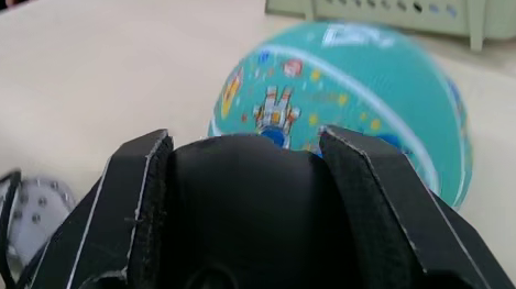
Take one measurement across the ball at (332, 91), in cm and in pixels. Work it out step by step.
Real size ≈ 14.5 cm
Opposite edges: (239, 64), (467, 131)
Size in the image = √((467 − 239)² + (131 − 64)²) = 238 px
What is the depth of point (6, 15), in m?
0.779
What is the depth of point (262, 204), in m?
0.076
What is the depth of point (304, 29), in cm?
28.6
